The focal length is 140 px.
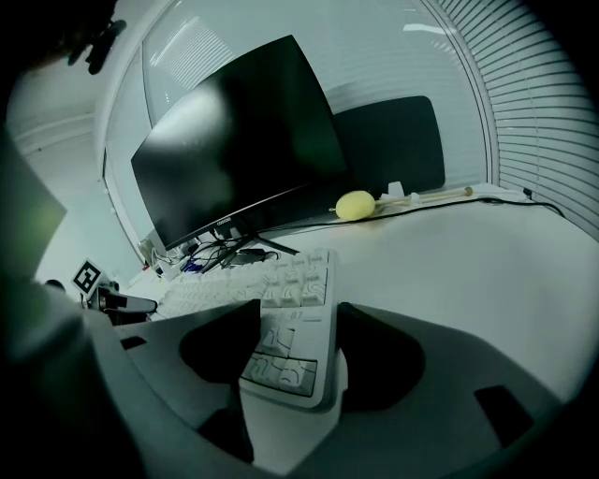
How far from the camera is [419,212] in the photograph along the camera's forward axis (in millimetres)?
249

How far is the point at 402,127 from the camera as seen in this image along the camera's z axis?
243mm

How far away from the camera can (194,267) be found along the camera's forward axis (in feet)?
1.224

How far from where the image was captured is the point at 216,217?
0.323 m

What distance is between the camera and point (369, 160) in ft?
1.005

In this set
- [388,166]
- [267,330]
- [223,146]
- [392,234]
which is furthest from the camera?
[388,166]

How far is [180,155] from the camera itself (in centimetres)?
26.8

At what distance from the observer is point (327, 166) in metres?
0.260

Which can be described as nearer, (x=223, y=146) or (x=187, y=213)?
(x=223, y=146)

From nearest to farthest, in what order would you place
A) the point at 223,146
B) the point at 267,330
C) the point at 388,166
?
the point at 267,330
the point at 223,146
the point at 388,166

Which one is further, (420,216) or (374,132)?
(374,132)

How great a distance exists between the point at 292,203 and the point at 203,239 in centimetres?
38.4

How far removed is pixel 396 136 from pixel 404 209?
0.586ft

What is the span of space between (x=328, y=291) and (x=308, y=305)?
0.017 m

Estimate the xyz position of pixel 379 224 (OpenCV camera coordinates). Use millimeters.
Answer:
(166, -19, 270)

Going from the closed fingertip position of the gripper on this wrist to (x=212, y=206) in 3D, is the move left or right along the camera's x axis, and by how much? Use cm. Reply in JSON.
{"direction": "left", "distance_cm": 20.5}

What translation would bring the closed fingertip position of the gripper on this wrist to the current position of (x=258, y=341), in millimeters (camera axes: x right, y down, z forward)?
(-22, 23, -23)

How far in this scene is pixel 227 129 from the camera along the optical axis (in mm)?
243

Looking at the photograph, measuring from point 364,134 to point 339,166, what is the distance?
0.133m

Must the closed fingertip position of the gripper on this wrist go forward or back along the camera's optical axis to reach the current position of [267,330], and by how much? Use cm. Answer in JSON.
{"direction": "back", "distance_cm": 1.9}

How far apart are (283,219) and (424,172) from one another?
427mm

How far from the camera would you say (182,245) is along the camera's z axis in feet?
1.685

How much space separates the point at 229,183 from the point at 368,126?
0.350m

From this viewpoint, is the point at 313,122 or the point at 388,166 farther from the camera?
the point at 388,166

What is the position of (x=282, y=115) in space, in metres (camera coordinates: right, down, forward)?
(-0.034, -0.232, 0.228)

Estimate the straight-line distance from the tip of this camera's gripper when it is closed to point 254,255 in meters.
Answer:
0.210

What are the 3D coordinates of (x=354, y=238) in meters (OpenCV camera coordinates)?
(0.107, 0.008, 0.265)
